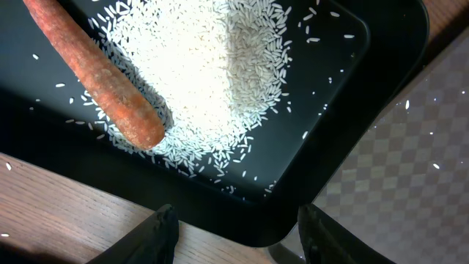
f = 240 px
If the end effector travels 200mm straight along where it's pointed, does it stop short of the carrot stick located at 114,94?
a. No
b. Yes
a

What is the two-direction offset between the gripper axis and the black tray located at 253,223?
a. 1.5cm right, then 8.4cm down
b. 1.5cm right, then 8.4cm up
a

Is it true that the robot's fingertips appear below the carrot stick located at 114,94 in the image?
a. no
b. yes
b

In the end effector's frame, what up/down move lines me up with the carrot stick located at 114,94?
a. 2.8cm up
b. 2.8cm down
a

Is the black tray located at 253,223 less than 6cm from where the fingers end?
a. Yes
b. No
b

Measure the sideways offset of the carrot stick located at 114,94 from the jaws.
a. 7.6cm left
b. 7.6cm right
a

